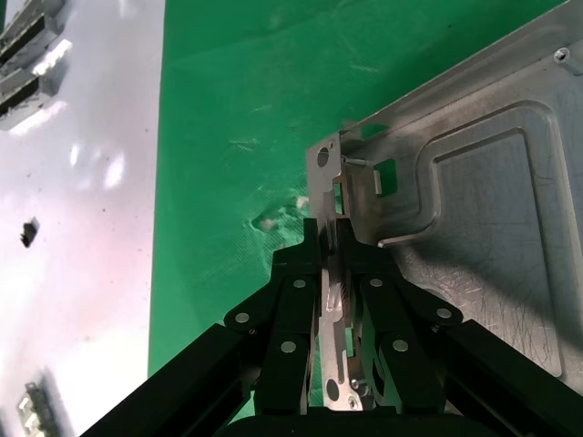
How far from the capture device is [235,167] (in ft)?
0.828

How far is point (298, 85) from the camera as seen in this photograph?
0.750 feet

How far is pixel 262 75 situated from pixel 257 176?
0.062 meters

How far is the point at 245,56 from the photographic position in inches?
10.00

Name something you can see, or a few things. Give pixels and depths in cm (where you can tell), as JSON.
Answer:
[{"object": "cloth", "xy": [232, 109], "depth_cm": 25.8}, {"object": "plate", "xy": [506, 237]}]

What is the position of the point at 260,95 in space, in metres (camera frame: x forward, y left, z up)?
(0.244, 0.019, 0.076)

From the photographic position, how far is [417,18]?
7.35 inches

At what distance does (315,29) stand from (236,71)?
61mm

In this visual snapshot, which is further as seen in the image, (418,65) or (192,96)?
(192,96)

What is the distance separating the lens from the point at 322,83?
219 millimetres

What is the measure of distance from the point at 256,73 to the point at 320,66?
4.7 centimetres

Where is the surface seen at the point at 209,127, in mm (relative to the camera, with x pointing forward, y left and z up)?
(267, 54, 61)

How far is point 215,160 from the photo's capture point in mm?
262

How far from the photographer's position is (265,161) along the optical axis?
0.785 ft

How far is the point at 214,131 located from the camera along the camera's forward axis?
26.5 centimetres

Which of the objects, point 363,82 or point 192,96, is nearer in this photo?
point 363,82
